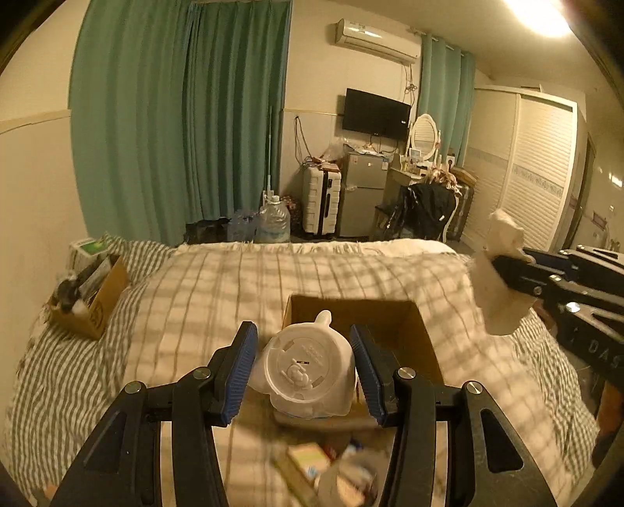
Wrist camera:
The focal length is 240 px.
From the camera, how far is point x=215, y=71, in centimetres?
It's about 153.5 centimetres away.
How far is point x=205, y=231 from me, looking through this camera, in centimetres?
Its depth is about 210.9 centimetres.
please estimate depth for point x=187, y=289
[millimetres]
It's roughly 425 millimetres from the lens.
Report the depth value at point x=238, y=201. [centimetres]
Roughly 229.3 centimetres from the viewpoint.
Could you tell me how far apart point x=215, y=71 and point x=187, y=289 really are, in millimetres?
Just about 2210 millimetres.
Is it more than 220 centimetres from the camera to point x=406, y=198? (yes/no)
No.
